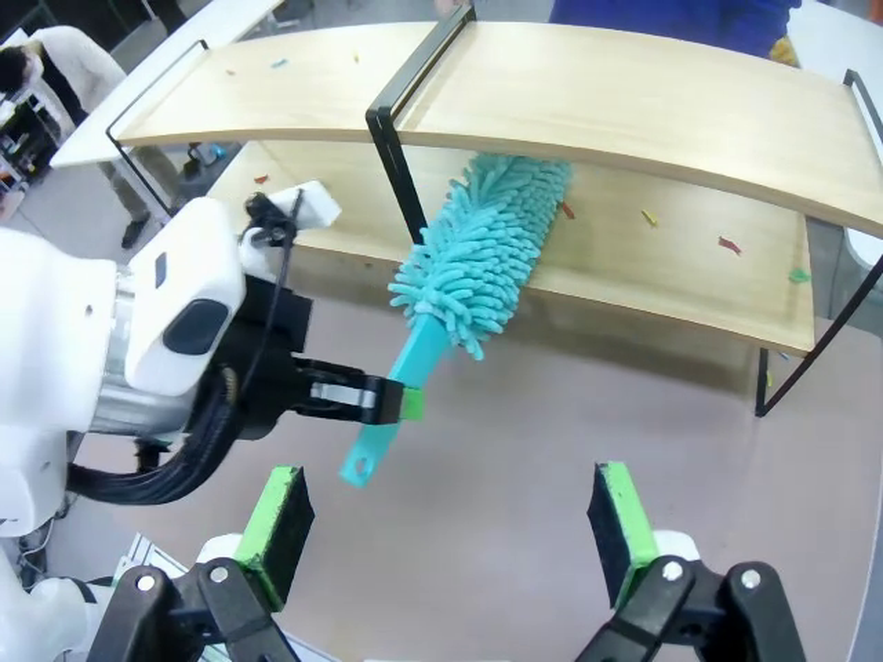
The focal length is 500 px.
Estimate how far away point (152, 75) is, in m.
1.46
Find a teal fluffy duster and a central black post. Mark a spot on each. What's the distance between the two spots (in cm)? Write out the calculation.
Teal fluffy duster: at (483, 255), depth ≈ 40.3 cm
Central black post: at (399, 153), depth ≈ 37.6 cm
Gap across the image ≈ 10.4 cm
Depth gap = 40.3 - 37.6 = 2.7 cm
Straight-line distance = sqrt(gap across the image^2 + depth gap^2) = sqrt(10.4^2 + 2.7^2) = 10.7 cm
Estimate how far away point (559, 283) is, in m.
0.47
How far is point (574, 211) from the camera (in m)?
0.52
